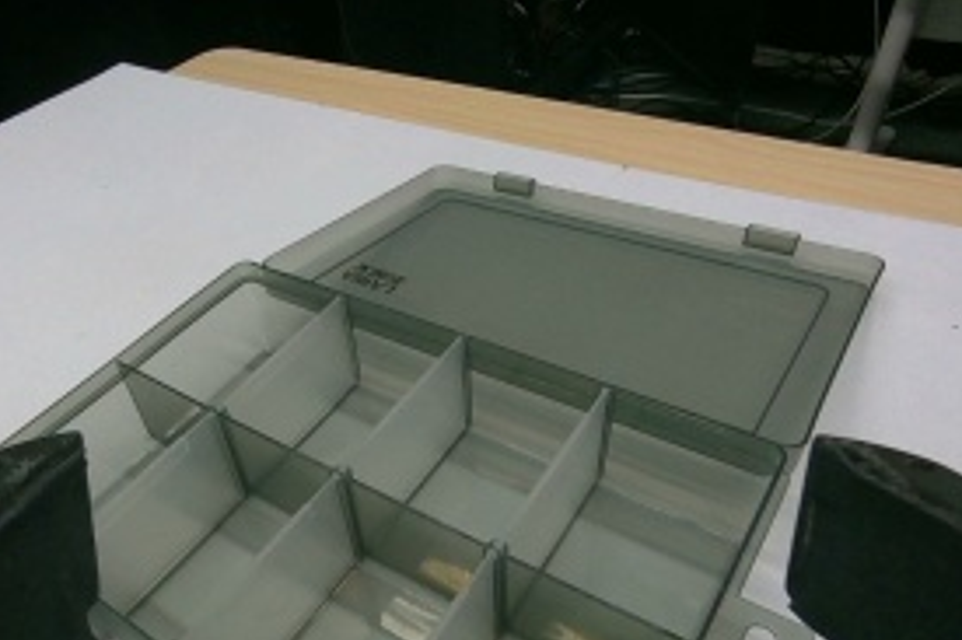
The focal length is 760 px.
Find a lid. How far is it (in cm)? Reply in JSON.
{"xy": [697, 309], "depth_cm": 29.3}
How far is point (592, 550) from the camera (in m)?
0.223
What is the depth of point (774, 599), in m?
0.209
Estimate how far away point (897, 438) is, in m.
0.240
